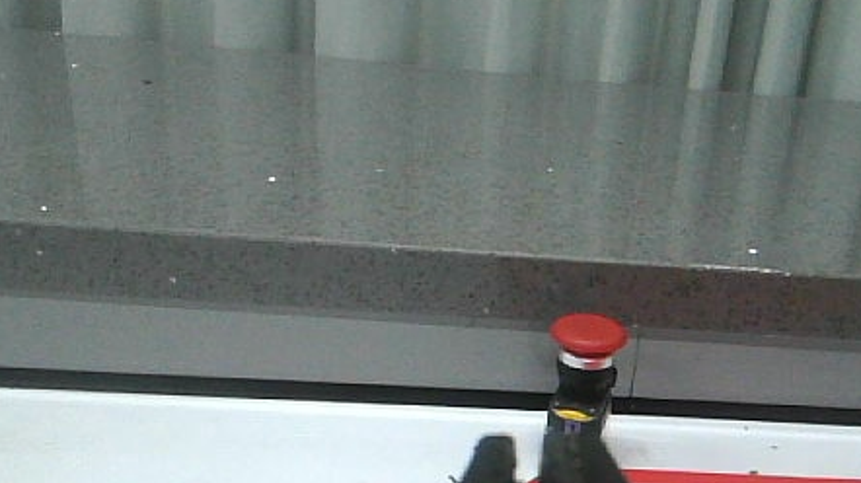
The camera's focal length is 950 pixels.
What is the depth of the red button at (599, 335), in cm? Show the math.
Physical span ~ 3.8 cm
Opposite edges: (552, 335), (628, 335)
Span in the image = 628 - 552 = 76 px
Distance = focal length * physical span / span in the image = 950 * 3.8 / 76 = 47.5 cm
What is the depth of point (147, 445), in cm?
48.9
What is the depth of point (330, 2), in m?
1.095
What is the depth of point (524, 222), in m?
0.574
